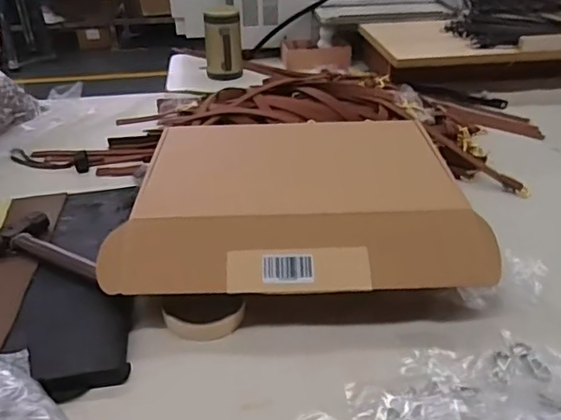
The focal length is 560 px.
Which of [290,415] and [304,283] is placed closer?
[290,415]

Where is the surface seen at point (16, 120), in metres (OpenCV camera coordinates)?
(-0.482, -0.163, 1.014)

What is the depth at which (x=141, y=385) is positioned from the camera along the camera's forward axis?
0.503 metres

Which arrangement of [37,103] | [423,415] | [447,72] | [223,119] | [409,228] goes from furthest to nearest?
[447,72], [37,103], [223,119], [409,228], [423,415]

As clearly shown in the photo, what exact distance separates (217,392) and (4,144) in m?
0.640

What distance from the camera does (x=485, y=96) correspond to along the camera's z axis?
3.848 feet

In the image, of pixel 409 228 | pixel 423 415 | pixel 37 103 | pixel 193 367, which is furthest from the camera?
pixel 37 103

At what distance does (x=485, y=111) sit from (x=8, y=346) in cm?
93.1

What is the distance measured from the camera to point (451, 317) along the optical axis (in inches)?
22.55

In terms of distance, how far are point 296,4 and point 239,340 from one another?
1.072 meters

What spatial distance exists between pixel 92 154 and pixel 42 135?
0.134 m

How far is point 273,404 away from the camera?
0.484 m

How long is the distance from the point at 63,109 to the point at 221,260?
0.661m

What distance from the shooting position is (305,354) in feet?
1.734

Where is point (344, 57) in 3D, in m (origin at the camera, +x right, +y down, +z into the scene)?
(0.157, -0.374, 1.376)

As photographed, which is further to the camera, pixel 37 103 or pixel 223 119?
pixel 37 103

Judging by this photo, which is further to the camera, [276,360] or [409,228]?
[409,228]

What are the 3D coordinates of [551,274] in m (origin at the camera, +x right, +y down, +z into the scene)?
(0.296, 0.071, 0.620)

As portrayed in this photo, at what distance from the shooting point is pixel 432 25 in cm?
130.6

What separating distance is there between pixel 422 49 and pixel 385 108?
42.0 centimetres

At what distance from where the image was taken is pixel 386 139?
712mm

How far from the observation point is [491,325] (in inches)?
22.07

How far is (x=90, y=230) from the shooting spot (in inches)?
27.68
